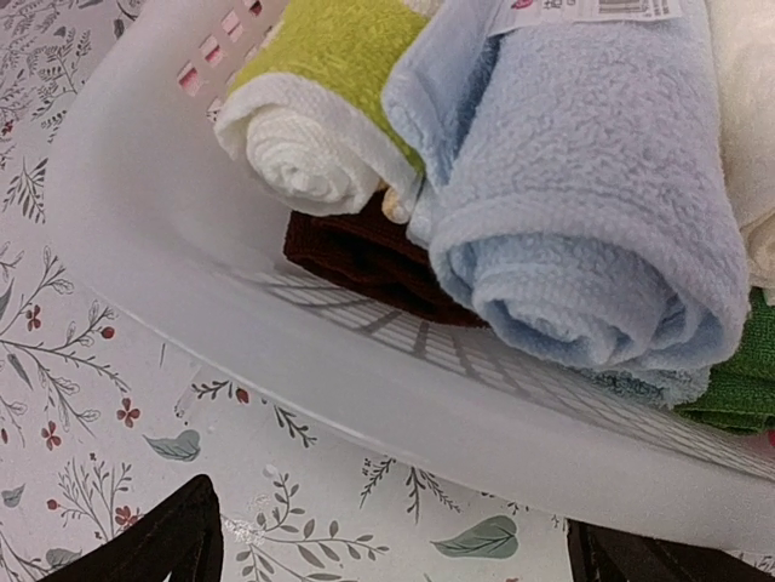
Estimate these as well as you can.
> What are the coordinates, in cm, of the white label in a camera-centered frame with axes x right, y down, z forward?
(2.9, -6.6, 8.3)
